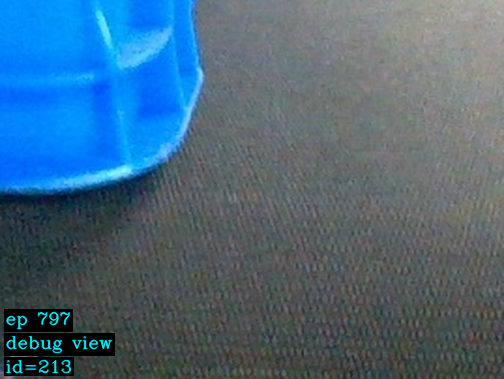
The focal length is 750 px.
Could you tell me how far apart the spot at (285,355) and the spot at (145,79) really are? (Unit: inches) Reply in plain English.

A string stretched from the spot at (285,355) to the spot at (145,79) would measure 3.1 in.

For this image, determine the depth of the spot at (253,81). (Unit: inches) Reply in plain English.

Measured from the camera, the spot at (253,81) is 10.4 in away.

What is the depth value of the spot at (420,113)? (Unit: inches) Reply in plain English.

The spot at (420,113) appears at a camera distance of 9.7 in.

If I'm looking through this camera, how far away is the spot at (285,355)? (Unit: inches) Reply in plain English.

In this image, the depth of the spot at (285,355) is roughly 6.9 in.

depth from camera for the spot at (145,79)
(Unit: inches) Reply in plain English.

Along the camera's viewing axis, the spot at (145,79) is 7.7 in out.

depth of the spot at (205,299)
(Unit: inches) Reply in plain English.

The spot at (205,299) lies at roughly 7.0 in from the camera.

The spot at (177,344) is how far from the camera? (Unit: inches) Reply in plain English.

The spot at (177,344) has a depth from the camera of 6.9 in.

